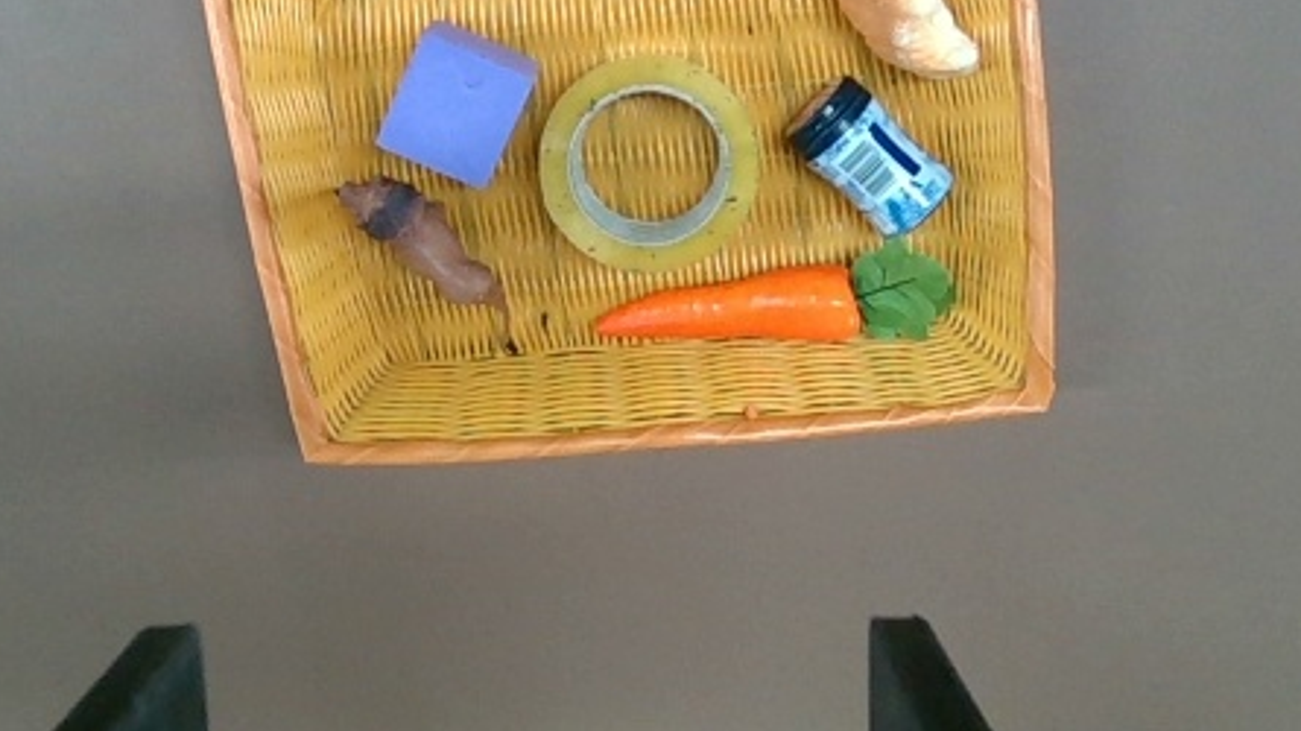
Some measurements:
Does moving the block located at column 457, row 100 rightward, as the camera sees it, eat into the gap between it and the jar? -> yes
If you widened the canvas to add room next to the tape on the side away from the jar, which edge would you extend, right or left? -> left
